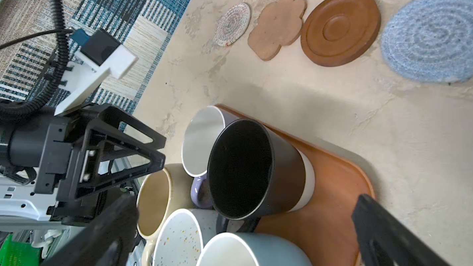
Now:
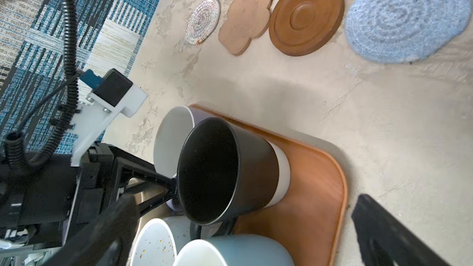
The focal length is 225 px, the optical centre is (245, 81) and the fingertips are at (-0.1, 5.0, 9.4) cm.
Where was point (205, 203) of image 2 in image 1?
[235, 199]
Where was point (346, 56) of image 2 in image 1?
[380, 71]
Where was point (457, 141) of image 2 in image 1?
out of view
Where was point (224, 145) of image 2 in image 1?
[257, 147]
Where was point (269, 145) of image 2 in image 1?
[296, 151]
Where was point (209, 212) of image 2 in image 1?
[239, 208]
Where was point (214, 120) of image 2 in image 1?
[247, 122]
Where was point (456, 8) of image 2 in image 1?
out of view
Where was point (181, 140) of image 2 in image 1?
[211, 139]
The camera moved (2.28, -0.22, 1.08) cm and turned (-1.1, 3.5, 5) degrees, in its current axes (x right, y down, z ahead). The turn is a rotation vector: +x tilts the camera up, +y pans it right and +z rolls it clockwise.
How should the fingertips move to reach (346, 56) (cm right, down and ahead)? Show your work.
Match in image 1: (380, 71)
Lens distortion: small
Corrected for the turn = (380, 71) rotated by (1.1, -3.5, -5) degrees = (361, 56)
Parallax in x = 361 - 346 = 15 px
Pixels from centre = 361 - 245 = 116 px
Depth = (focal length * move right - pixels from centre * move ahead) / parallax = (225 * 2.28 - 116 * 1.08) / 15 = (513 - 125.28) / 15 = 387.72 / 15 = 25.8 cm
Right of the camera = (x - centre x) * depth / focal length = (346 - 245) * 25.8 / 225 = 11.6 cm
Down from the camera = (y - centre y) * depth / focal length = (56 - 81) * 25.8 / 225 = -2.9 cm
Offset = (right, down, depth) - fingertips = (11.6, -2.9, 25.8) - (-0.1, 5.0, 9.4) = (11.7, -7.9, 16.4) cm
Would the fingertips close on that exact spot? no
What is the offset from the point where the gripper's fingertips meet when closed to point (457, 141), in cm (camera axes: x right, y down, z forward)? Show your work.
Match in image 1: out of view, so can't triangulate
Estimated depth ~ 18.3 cm
Right of the camera ~ 17.3 cm
Down from the camera ~ 4.6 cm
Offset = (right, down, depth) - fingertips = (17.3, 4.6, 18.3) - (-0.1, 5.0, 9.4) = (17.4, -0.4, 8.9) cm
Would the fingertips close on that exact spot? no
